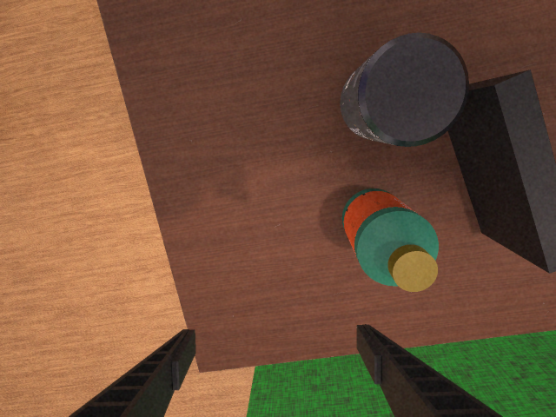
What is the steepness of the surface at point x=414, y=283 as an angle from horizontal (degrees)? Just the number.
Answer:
0
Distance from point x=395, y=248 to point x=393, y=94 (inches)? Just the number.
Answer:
4.2
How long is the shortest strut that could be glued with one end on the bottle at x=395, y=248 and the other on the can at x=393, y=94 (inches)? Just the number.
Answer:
1.9
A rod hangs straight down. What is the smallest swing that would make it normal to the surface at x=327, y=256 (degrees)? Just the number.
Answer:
0
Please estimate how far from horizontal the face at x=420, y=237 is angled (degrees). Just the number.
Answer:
55
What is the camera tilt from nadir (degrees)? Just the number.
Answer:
14
